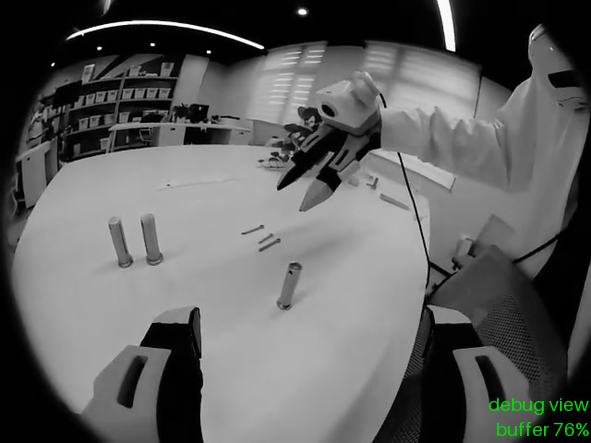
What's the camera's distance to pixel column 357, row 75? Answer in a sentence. From the viewpoint of this photo, pixel column 357, row 75 is 181mm away.
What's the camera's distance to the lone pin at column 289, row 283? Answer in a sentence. The range from the camera to the lone pin at column 289, row 283 is 199mm.
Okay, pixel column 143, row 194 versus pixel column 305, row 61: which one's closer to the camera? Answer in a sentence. Between pixel column 143, row 194 and pixel column 305, row 61, the one that comes first in depth is pixel column 143, row 194.
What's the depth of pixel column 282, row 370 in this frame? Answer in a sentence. The camera sees pixel column 282, row 370 at a depth of 144mm.
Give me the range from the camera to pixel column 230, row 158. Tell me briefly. From the lens, pixel column 230, row 158 is about 780mm away.
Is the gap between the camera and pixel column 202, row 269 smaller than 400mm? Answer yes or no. Yes
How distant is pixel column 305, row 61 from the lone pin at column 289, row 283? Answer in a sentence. Measured in 3D, the distance from the lone pin at column 289, row 283 to pixel column 305, row 61 is 3665mm.
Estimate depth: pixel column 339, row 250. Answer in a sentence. The z-distance from the camera to pixel column 339, row 250 is 364mm.
